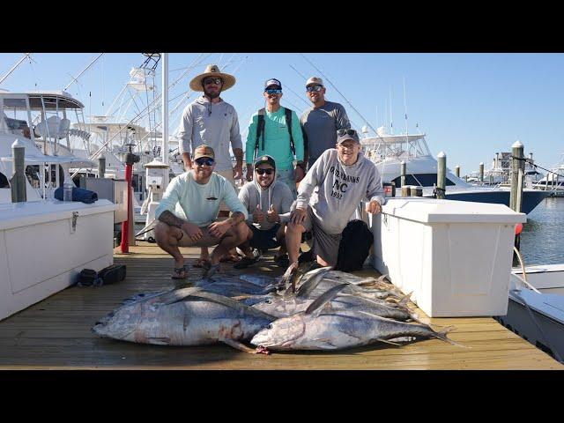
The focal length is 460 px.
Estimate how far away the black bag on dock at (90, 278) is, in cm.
459.4
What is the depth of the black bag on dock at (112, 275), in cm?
473.4
